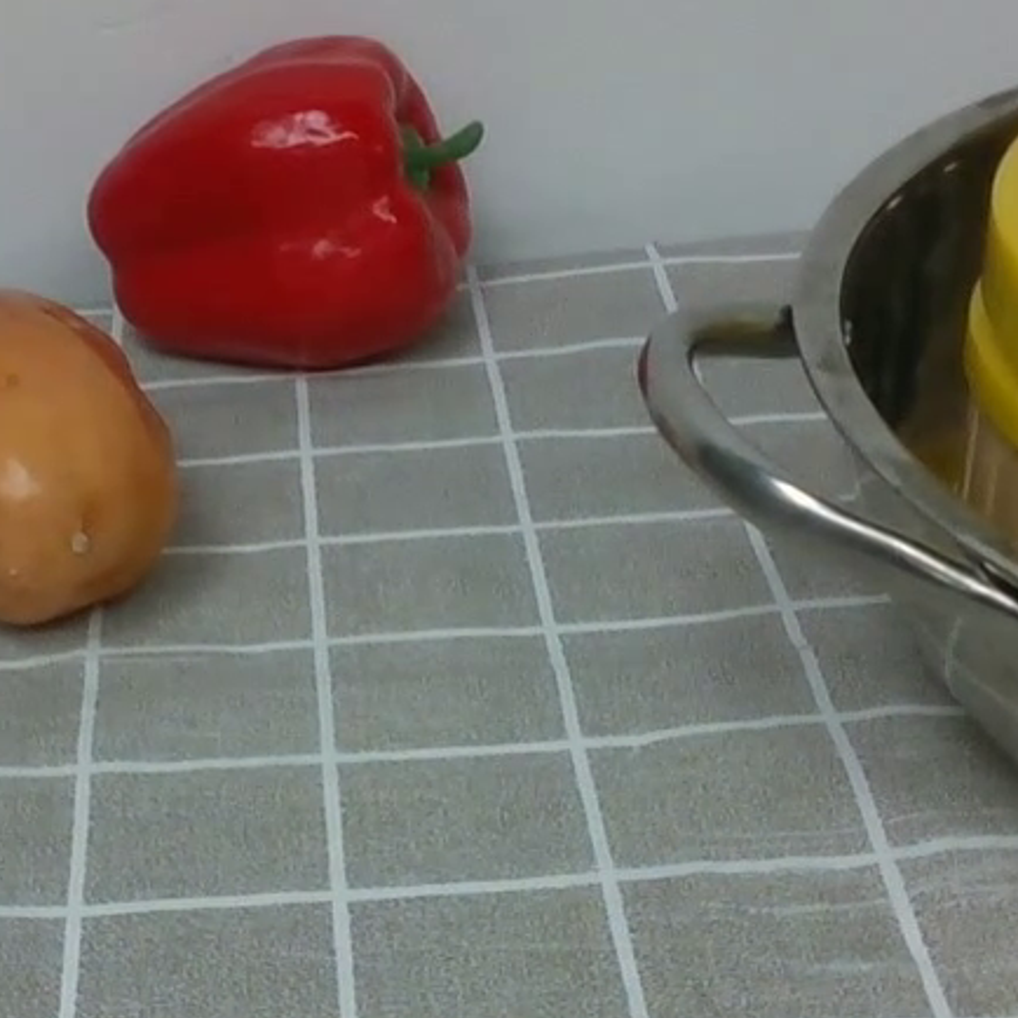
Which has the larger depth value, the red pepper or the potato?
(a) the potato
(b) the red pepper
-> (b)
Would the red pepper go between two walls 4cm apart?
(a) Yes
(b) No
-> (b)
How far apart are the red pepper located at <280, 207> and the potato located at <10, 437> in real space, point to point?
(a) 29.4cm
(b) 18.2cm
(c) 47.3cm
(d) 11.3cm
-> (d)
